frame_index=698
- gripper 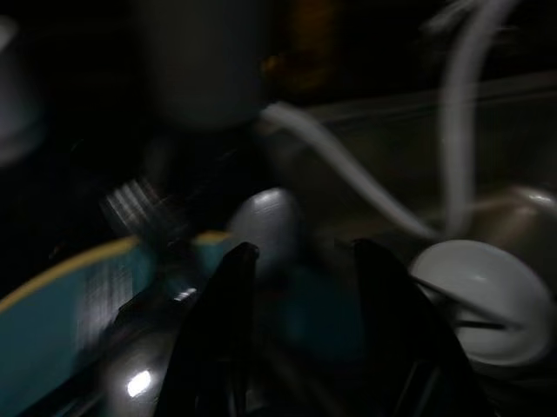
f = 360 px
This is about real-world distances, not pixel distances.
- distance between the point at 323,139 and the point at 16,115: 10.5 inches
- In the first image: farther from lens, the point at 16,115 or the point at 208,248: the point at 16,115
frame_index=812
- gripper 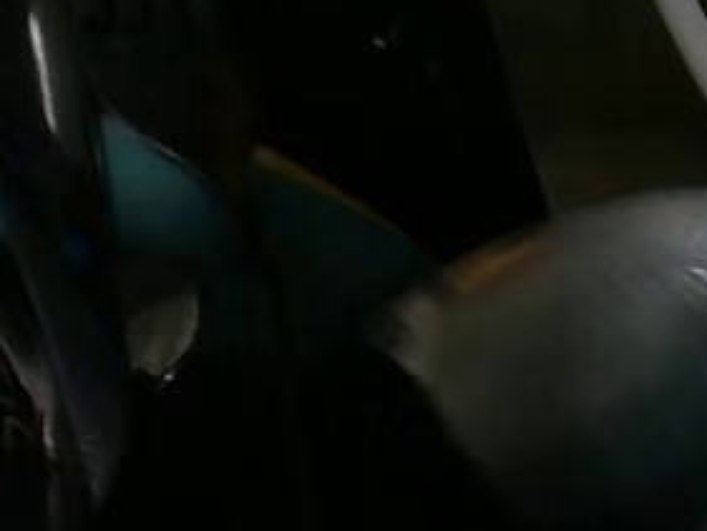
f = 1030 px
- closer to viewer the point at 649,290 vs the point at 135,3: the point at 649,290
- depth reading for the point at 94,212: 4.8 inches
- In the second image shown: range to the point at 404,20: 7.7 inches
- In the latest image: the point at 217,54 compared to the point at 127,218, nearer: the point at 127,218
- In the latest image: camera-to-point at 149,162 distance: 5.1 inches
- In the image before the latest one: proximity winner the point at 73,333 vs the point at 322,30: the point at 73,333
